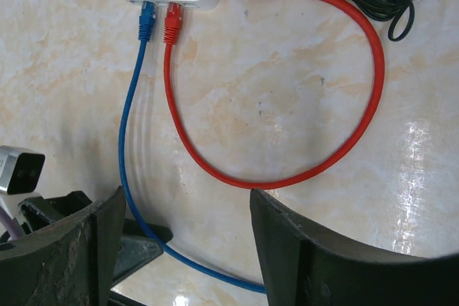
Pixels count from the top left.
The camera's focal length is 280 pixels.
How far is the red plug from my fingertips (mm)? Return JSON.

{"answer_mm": 174}

